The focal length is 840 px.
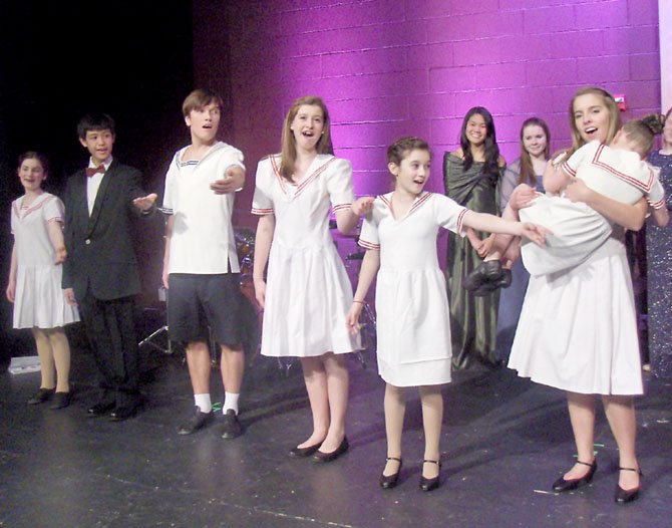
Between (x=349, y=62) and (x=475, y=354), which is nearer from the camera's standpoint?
(x=475, y=354)

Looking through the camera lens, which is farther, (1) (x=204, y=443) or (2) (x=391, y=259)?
(1) (x=204, y=443)

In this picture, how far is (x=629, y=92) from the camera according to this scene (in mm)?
5035

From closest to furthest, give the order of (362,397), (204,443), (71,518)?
(71,518) → (204,443) → (362,397)

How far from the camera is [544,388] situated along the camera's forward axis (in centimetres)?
419

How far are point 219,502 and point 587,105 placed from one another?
1.80 m

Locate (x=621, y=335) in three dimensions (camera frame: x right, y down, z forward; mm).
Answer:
(916, 230, 2709)

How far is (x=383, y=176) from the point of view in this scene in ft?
19.2

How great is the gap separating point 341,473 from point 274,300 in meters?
0.70

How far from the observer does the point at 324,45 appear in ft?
19.5

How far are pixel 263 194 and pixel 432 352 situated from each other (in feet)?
3.15

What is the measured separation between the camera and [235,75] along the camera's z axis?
6270 millimetres

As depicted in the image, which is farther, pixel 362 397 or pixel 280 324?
pixel 362 397

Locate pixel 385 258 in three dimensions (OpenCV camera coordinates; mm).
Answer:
(175, -19, 2967)

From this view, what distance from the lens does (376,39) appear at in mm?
5766

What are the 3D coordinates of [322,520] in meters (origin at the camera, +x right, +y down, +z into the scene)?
(-0.04, 0.82, 2.69)

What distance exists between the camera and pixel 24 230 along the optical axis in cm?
432

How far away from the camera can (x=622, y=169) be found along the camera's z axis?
2637 mm

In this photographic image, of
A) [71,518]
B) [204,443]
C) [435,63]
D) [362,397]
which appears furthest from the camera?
[435,63]

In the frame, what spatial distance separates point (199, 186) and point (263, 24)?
2945 mm

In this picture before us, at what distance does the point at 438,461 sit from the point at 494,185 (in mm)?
1947

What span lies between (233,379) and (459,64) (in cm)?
285

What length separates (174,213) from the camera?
11.9 ft
